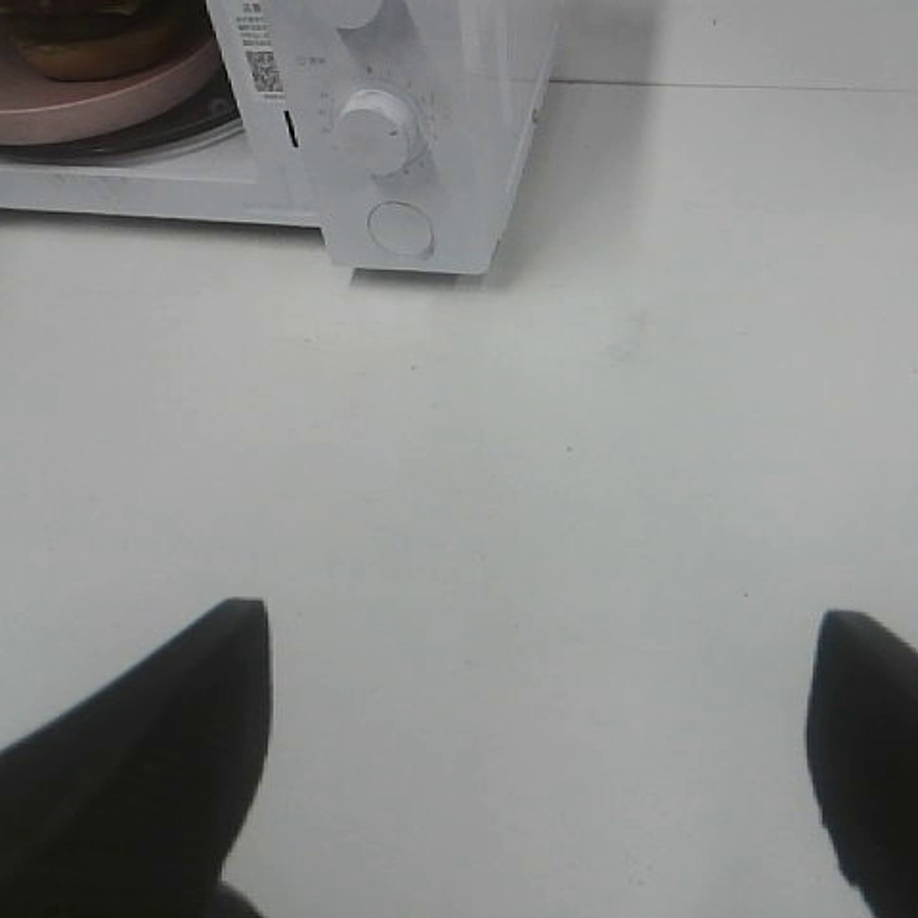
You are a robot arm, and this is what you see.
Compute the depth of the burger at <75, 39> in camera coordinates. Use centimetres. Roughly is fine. about 60 centimetres
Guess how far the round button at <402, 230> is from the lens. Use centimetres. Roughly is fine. about 51 centimetres
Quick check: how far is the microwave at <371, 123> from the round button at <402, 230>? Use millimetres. about 73 millimetres
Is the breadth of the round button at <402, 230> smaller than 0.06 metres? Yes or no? yes
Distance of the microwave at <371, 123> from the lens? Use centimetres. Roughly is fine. about 45 centimetres
